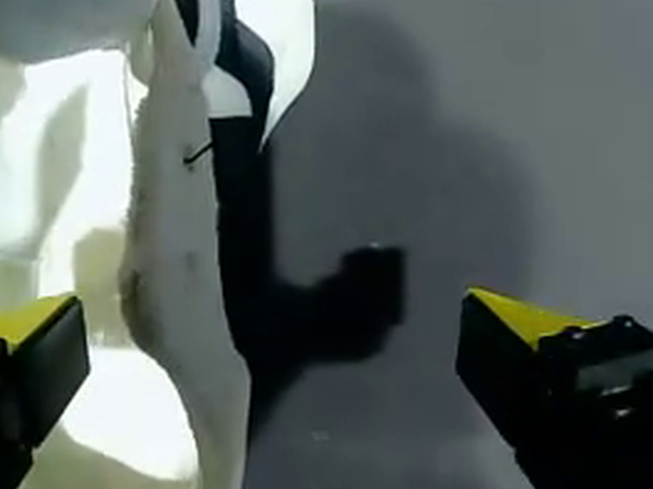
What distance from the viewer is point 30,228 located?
15.5 cm

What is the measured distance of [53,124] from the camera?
5.75 inches

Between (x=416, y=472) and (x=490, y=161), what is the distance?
128 mm

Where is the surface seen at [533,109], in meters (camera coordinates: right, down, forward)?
(0.080, -0.047, 0.184)

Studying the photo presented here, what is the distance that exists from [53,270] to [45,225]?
0.051 ft

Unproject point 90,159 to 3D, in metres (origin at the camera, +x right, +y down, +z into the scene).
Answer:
(-0.074, -0.025, 0.151)

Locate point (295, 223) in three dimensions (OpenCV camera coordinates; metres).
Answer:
(-0.010, -0.007, 0.175)

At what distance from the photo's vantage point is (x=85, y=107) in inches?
5.75

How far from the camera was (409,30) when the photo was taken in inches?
6.72

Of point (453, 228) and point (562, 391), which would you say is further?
point (453, 228)

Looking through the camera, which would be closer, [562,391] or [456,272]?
[562,391]

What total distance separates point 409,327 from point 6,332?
0.138 metres

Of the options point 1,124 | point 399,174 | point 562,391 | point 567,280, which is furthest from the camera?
point 567,280

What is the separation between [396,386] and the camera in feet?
0.632

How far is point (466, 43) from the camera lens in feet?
0.575

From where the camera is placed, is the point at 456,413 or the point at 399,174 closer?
the point at 399,174

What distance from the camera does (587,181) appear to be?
0.194 m

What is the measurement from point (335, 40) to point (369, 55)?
1.3 cm

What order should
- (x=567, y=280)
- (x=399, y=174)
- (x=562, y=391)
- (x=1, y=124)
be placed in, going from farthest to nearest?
(x=567, y=280) > (x=399, y=174) > (x=1, y=124) > (x=562, y=391)

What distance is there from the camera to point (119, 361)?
167mm

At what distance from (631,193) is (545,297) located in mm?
59

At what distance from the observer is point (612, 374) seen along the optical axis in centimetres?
7.5

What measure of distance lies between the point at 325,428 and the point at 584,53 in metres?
0.177
